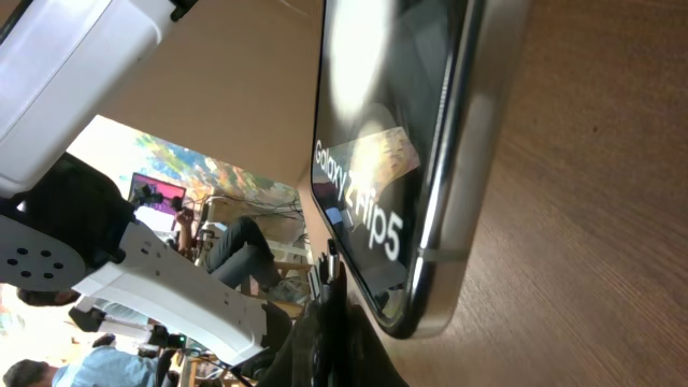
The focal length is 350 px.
Prompt: hey which is further back, point (663, 104) or point (157, 303)
Answer in JSON.
Response: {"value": "point (157, 303)"}

Prompt: How much distance separates the camera from point (559, 283) in centimetres? Answer in JSON.
Response: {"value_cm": 28.7}

Prompt: Tell me: point (140, 52) or point (507, 332), which is nearer the camera? Answer in JSON.
Response: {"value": "point (140, 52)"}

Prompt: camera to point (645, 129) distance pls
Measure in centimetres. Answer in JSON.
Response: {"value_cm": 26.7}

Prompt: Give me the direct distance from point (155, 40) to point (507, 332). Measure in centimetres. Answer in JSON.
Response: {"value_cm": 35.7}

Prompt: What is the depth value of point (155, 40) in centimetres? Answer in JSON.
Response: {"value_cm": 20.8}

Prompt: What's the straight distance from point (645, 129) over to point (157, 303) in centimetres? Answer in JSON.
Response: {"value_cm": 44.6}

Prompt: what is distance between point (559, 283) and point (663, 104)
Measure in centimetres. Answer in JSON.
Response: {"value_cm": 15.8}

